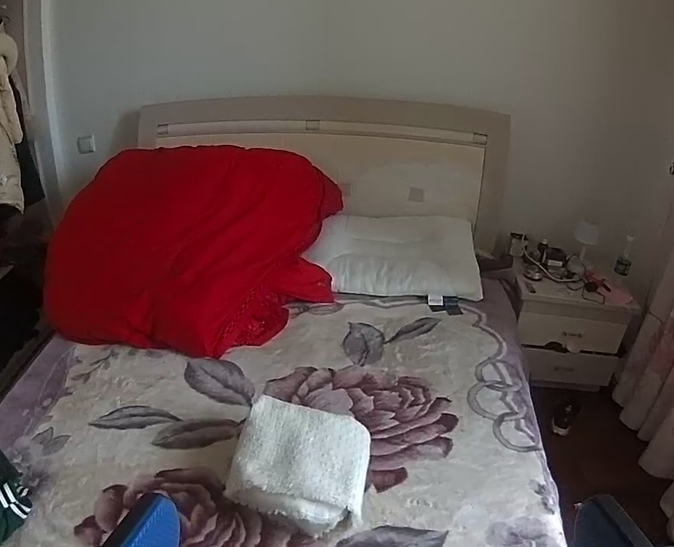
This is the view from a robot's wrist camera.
| 3D dist the spot at (x=371, y=128) to the spot at (x=275, y=535) (metres) | 1.42 |
| sensor-to-spot at (x=73, y=131) distance (metres) | 1.89 |
| the spot at (x=176, y=265) minus the spot at (x=275, y=535) depth (metres) | 0.55 |
| the spot at (x=555, y=86) depth estimate (metres) | 1.62 |
| proximity winner the spot at (x=492, y=429) vs the spot at (x=336, y=46) | spot at (x=492, y=429) |
| est. distance the spot at (x=73, y=131) to the spot at (x=176, y=265) (metres) | 1.14 |
| direct distance the spot at (x=492, y=429)–the spot at (x=555, y=86) (metres) | 1.35 |
| the spot at (x=371, y=128) distance from lens (metres) | 1.74 |
